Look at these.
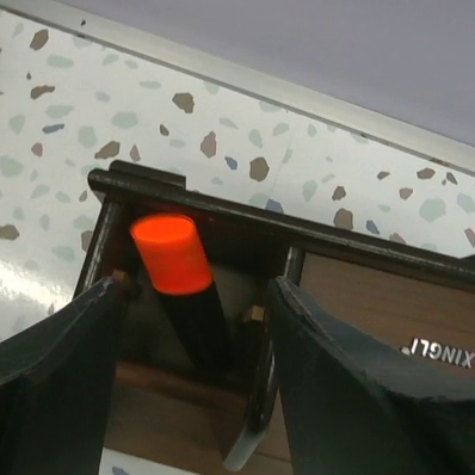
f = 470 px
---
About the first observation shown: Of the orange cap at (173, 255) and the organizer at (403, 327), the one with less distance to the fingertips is the orange cap.
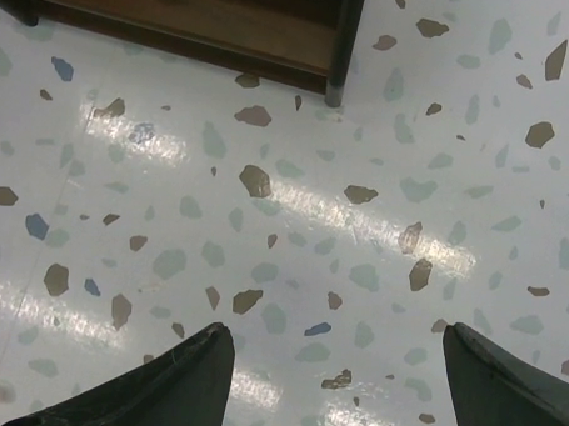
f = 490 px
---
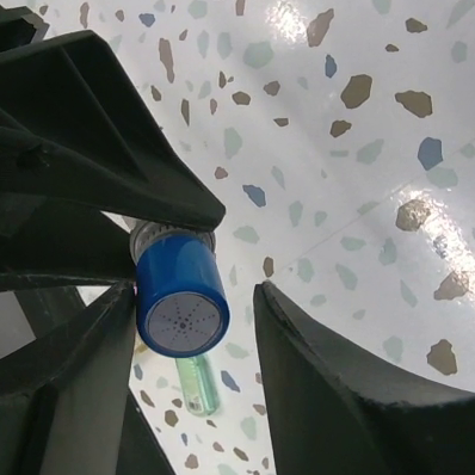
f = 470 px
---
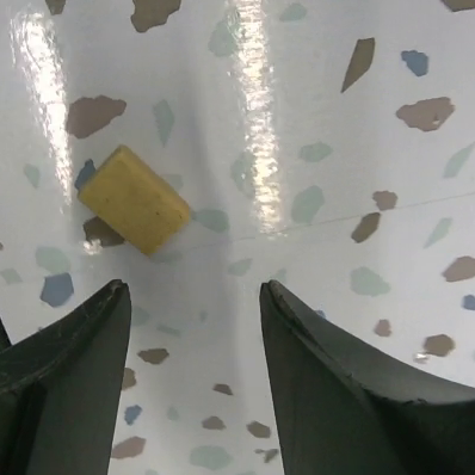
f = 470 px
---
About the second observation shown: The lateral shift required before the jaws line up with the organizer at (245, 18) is 4.6 centimetres to the left.
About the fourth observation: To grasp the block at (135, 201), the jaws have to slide left.
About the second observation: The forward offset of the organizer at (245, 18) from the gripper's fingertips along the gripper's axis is 16.9 centimetres.
